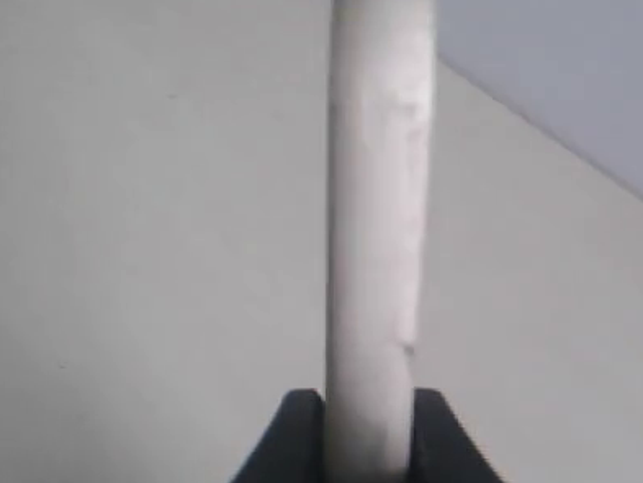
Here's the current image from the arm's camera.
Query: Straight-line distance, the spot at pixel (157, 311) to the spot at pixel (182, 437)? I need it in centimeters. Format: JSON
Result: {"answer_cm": 5.3}
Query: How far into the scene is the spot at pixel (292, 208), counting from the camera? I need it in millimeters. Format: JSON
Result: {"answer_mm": 358}
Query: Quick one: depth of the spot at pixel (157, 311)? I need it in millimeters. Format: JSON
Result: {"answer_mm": 321}
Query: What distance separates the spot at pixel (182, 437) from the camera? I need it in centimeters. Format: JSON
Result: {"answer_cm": 29.4}
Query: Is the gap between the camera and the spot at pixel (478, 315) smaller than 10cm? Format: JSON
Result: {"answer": false}
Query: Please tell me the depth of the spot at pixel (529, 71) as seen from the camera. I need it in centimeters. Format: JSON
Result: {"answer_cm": 37.9}
